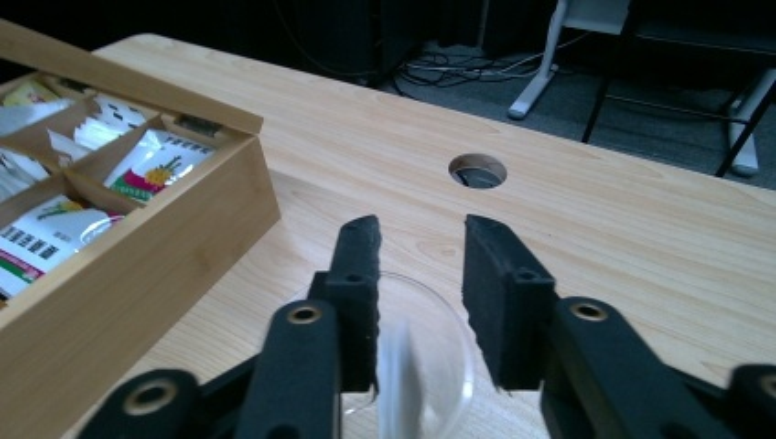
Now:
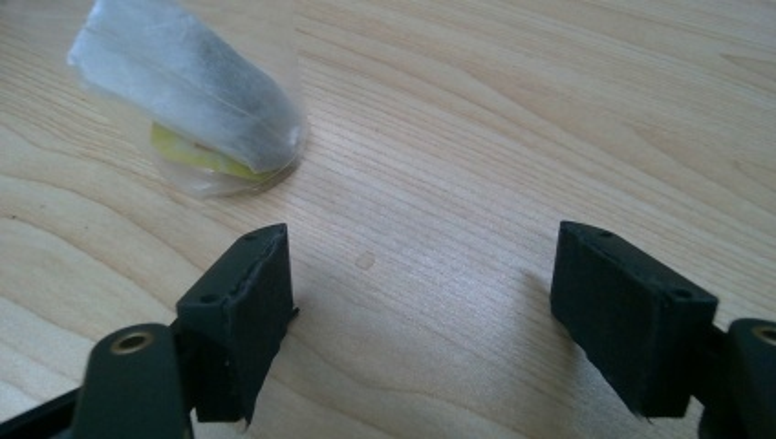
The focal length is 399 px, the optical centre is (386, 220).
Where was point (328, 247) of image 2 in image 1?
out of view
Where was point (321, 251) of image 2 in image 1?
out of view
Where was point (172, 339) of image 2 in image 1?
on the gripper
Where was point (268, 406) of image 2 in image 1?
out of view
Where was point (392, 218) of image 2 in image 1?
out of view
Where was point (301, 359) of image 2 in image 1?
out of view
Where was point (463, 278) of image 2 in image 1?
out of view
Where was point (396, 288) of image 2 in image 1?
out of view
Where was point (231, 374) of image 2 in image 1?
on the gripper
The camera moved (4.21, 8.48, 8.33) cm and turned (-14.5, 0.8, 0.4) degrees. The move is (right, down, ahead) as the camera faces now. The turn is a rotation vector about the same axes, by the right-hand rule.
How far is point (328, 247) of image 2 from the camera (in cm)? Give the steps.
In image 1: out of view, so can't triangulate
Depth: about 11.5 cm
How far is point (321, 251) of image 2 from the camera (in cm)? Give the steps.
In image 1: out of view, so can't triangulate
Depth: about 11.5 cm
